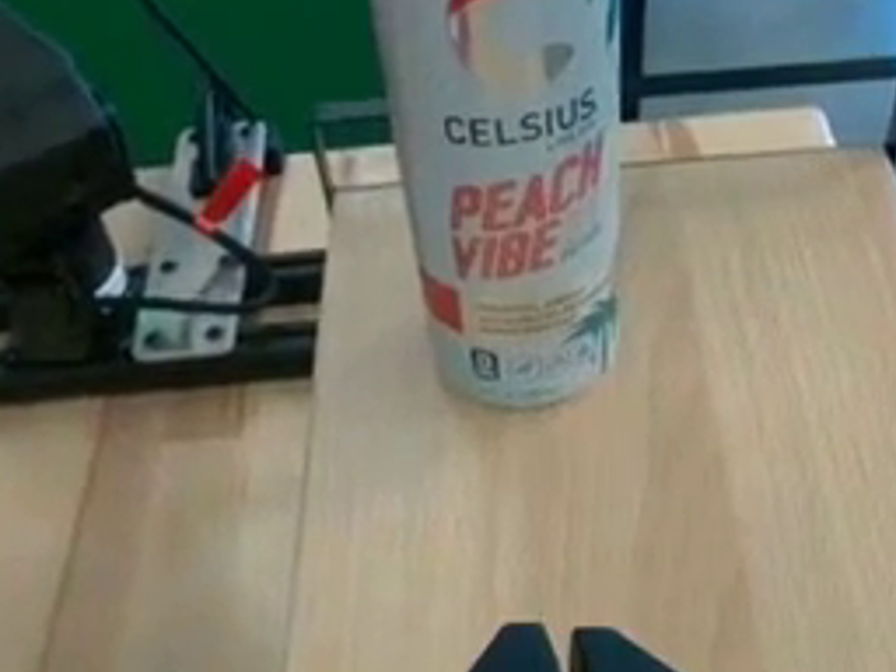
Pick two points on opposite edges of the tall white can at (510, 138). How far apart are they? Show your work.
True size ≈ 5.5 cm
Opposite edges: (394, 140), (611, 137)
Apparent size = √((611 - 394)² + (140 - 137)²) = 217 px
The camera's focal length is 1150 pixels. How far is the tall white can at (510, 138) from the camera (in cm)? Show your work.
Depth = focal length × true size / apparent size = 1150 × 5.5 / 217 = 29.1 cm
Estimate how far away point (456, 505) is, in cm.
32.0
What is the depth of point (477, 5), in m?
0.249
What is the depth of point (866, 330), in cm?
34.5
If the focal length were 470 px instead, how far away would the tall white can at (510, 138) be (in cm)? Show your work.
Depth = focal length × true size / apparent size = 470 × 5.5 / 217 = 11.9 cm
